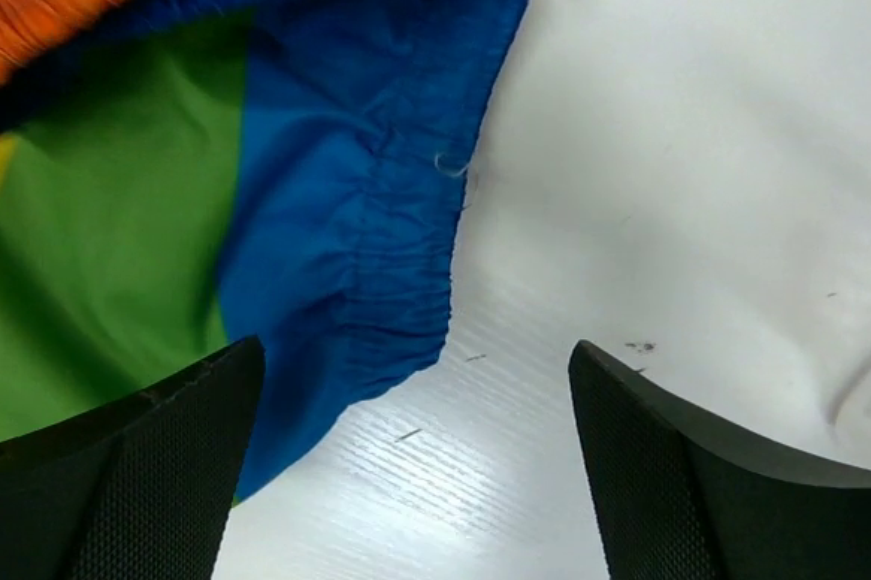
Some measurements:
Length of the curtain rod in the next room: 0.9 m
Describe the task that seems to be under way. The gripper seems to be about to pick up or arrange a piece of colourful cloth.
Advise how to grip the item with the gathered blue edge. pinch the gathered edge gently
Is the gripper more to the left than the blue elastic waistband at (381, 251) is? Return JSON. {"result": false}
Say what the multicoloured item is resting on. a white surface
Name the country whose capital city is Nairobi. Nairobi is the capital of Kenya.
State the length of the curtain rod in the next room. 0.9 m
